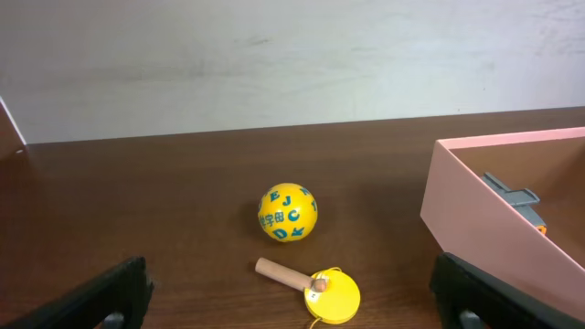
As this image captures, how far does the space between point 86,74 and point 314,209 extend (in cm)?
51.1

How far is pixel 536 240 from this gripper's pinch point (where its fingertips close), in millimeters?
197

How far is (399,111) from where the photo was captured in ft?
2.029

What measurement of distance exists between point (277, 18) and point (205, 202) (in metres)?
0.341

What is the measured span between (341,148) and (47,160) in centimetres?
54.0

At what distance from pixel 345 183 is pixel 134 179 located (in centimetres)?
33.1

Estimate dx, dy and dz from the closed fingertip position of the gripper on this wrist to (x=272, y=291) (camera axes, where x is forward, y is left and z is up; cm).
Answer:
(18.7, 1.9, -8.6)

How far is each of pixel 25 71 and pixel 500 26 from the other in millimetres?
879

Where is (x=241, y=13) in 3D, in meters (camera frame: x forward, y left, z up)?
(0.512, 0.091, 0.264)

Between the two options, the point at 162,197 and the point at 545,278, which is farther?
the point at 162,197

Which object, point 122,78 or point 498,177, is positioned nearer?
point 498,177

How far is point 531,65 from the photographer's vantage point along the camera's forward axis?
1.908 feet

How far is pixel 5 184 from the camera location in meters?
0.481

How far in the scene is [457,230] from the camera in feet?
0.946

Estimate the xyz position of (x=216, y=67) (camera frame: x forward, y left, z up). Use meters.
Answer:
(0.555, 0.146, 0.184)

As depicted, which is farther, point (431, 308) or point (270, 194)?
point (270, 194)

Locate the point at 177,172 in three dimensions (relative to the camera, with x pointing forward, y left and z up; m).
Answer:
(0.484, 0.190, -0.011)

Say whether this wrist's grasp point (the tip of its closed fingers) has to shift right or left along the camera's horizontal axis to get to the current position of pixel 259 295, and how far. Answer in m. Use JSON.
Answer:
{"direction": "left", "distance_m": 0.032}

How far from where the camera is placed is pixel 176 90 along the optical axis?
1.876 feet

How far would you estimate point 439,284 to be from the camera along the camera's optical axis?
9.1cm

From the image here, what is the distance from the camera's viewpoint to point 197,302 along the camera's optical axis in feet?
0.904

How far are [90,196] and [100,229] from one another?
90 millimetres

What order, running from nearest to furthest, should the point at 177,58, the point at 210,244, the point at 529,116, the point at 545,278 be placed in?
the point at 545,278 < the point at 210,244 < the point at 177,58 < the point at 529,116

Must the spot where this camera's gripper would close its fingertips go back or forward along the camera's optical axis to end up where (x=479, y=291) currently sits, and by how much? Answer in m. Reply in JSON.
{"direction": "back", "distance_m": 0.023}

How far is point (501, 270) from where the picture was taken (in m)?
0.235

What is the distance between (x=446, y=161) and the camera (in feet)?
0.965

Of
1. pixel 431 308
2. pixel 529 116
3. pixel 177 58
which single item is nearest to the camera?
pixel 431 308
